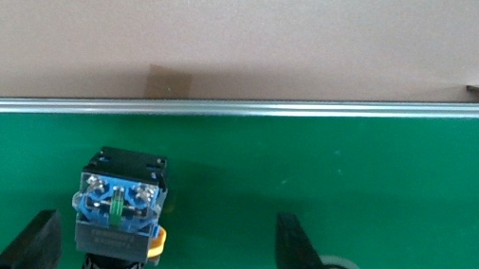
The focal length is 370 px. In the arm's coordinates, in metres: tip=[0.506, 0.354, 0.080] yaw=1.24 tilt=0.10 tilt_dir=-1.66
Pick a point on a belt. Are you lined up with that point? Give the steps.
Belt: at (317, 163)
Spot straight below the gripper: (171, 222)
Error right in the picture: about 0.066 m
Error up in the picture: about 0.023 m
Picture right, in the arm's axes = (cos(yaw), sin(yaw)) = (cos(1.24), sin(1.24)) = (0.325, 0.946)
Picture up, in the arm's axes = (-sin(yaw), cos(yaw)) = (-0.946, 0.325)
Move = error right * picture right + error up * picture up = 0.066 * (0.325, 0.946) + 0.023 * (-0.946, 0.325) = (0.000, 0.070) m
New position = tip + move = (0.506, 0.354) + (0.000, 0.070) = (0.506, 0.424) m
Distance to move = sqrt(0.000^2 + 0.070^2) = 0.070 m
Lined up (within 0.02 m)? 0.070 >= 0.02, so no
